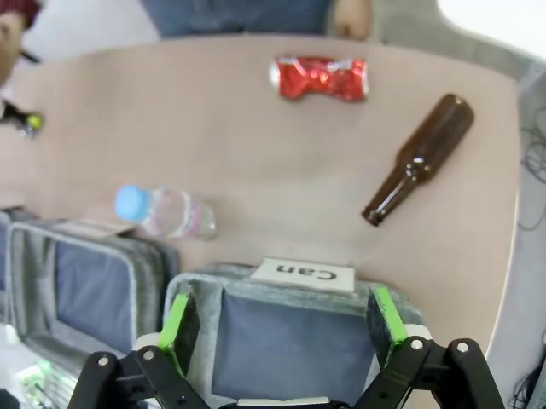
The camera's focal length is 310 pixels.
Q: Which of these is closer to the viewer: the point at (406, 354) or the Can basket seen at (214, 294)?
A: the point at (406, 354)
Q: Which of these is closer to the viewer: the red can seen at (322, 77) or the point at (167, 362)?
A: the point at (167, 362)
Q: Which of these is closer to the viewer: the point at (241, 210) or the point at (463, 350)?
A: the point at (463, 350)
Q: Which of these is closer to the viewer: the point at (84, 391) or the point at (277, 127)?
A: the point at (84, 391)
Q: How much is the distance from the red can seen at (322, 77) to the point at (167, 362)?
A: Straight line: 36.9 cm.
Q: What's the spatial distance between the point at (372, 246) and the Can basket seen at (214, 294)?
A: It's about 21.1 cm.
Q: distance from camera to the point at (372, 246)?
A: It's roughly 37.0 cm from the lens.
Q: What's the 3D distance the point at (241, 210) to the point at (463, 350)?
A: About 35.0 cm.
